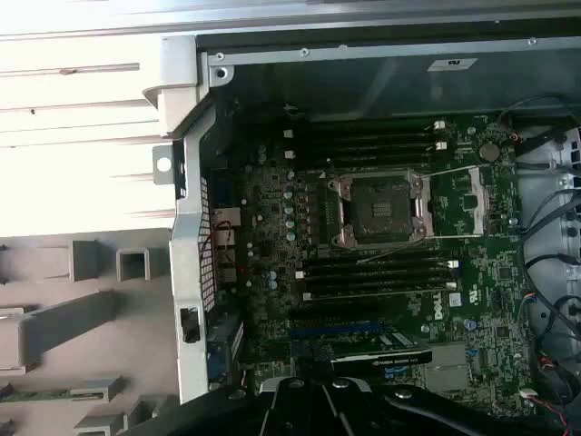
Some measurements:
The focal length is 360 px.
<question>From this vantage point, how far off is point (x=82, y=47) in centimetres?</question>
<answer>37.8</answer>
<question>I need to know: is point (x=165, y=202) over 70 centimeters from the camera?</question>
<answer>no</answer>
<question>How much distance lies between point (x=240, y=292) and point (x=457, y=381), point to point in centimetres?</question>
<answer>23.1</answer>
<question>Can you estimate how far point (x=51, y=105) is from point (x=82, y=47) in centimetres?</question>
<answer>7.0</answer>
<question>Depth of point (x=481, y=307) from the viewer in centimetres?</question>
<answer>35.9</answer>
